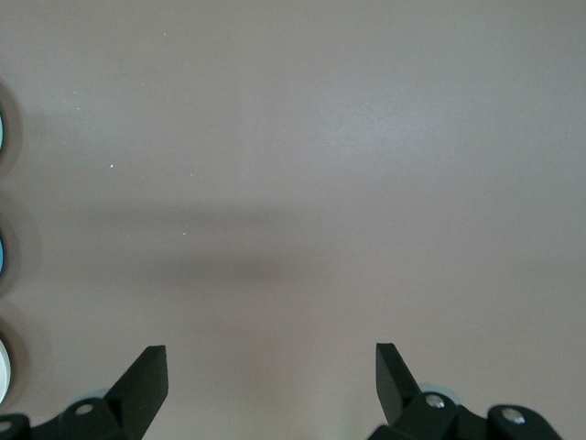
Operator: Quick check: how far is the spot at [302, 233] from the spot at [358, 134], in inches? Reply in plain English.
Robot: The spot at [358, 134] lies at a distance from the spot at [302, 233] of about 6.9 inches.
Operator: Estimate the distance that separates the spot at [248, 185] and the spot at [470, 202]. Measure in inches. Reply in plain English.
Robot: The spot at [248, 185] and the spot at [470, 202] sit about 13.7 inches from each other.
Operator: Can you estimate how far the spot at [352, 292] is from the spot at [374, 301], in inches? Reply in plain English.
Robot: In the real scene, the spot at [374, 301] and the spot at [352, 292] are separated by 1.5 inches, point to point.
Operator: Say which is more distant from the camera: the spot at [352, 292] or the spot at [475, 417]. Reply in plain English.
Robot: Of the spot at [352, 292] and the spot at [475, 417], the camera is farther from the spot at [352, 292].
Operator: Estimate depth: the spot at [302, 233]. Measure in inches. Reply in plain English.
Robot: The depth of the spot at [302, 233] is 22.5 inches.
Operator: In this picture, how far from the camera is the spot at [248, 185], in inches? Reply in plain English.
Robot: The camera is separated from the spot at [248, 185] by 22.1 inches.
